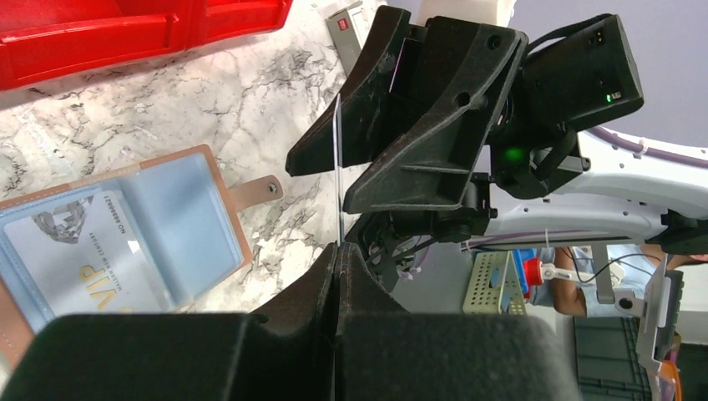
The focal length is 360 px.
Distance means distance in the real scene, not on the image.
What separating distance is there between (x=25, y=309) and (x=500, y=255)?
865mm

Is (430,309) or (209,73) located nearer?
(209,73)

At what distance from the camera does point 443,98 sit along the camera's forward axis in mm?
187

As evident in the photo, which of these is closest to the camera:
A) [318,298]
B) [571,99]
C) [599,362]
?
[318,298]

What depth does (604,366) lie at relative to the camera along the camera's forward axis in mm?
2216

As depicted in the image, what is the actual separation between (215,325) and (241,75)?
338mm

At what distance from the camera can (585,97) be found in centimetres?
22.9

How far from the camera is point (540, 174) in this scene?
0.307 metres

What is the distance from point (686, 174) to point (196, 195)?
432 mm

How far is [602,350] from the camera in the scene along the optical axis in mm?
2250

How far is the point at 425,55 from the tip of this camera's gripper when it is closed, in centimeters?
13.9

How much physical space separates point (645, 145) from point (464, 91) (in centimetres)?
26.7

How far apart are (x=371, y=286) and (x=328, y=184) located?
0.340 meters

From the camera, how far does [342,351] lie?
3.2 centimetres

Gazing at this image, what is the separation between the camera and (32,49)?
0.545 feet

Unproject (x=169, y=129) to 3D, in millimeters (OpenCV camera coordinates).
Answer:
(-139, -55, 265)

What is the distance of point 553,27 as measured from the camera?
59.0cm

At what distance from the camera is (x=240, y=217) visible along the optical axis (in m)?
0.315

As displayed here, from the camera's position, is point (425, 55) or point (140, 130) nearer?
point (425, 55)

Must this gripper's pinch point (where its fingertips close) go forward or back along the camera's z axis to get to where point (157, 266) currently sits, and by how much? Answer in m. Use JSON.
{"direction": "forward", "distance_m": 0.087}

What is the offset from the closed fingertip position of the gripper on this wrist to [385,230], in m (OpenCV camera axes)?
(0.047, 0.017, 0.369)

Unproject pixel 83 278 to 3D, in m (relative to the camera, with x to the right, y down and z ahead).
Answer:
(-0.156, 0.042, 0.203)

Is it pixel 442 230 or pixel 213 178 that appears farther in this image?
pixel 442 230

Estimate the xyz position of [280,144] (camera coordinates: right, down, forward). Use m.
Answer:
(-0.078, -0.061, 0.365)

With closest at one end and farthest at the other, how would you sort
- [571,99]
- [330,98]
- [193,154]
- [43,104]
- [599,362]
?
1. [43,104]
2. [571,99]
3. [193,154]
4. [330,98]
5. [599,362]

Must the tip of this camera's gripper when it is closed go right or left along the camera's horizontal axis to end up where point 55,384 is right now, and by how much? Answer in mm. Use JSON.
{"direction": "left", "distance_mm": 17}

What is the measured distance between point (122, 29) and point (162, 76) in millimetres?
66
